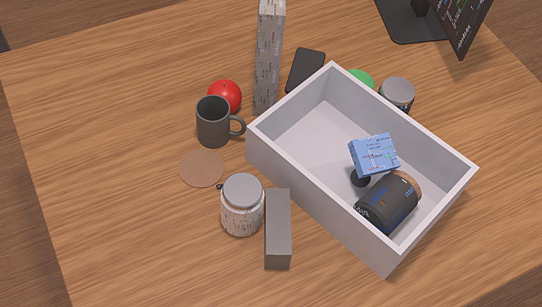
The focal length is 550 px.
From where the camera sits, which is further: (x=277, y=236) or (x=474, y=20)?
(x=474, y=20)

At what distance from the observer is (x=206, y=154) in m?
1.185

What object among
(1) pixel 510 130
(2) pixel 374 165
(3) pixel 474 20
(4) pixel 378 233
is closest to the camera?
(4) pixel 378 233

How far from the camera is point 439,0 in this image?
4.290ft

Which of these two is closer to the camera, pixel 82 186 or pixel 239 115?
pixel 82 186

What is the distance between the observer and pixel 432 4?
1.345 meters

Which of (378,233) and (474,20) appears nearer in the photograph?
(378,233)

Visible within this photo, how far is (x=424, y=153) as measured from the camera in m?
1.148

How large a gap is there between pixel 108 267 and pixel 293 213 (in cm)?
37.3

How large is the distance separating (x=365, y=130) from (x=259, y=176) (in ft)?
0.883

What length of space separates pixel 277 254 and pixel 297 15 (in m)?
0.704

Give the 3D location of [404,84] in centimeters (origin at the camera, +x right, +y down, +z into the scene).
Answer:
(28.7, -14.9, 119.0)

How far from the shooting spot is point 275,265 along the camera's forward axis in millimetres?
1039

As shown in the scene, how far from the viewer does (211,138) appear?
116.5 centimetres

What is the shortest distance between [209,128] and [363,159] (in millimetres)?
320

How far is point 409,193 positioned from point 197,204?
0.420 m

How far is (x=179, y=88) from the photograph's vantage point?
50.58 inches

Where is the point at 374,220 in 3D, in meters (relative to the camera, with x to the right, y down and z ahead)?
(0.197, 0.129, 1.057)

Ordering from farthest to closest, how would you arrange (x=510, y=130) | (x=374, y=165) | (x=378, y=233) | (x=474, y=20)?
(x=510, y=130), (x=474, y=20), (x=374, y=165), (x=378, y=233)

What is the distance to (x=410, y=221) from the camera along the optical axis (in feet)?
3.702

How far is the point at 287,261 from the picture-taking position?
3.370 ft

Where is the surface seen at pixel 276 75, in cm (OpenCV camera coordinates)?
(1.1, -16.1, 113.7)

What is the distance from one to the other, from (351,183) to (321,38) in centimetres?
42.7
